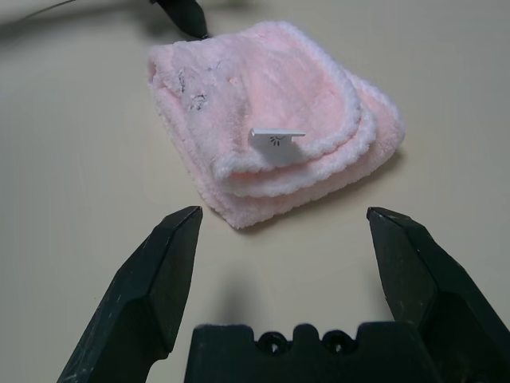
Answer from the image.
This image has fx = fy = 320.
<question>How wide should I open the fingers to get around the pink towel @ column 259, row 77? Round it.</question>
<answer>14 cm</answer>
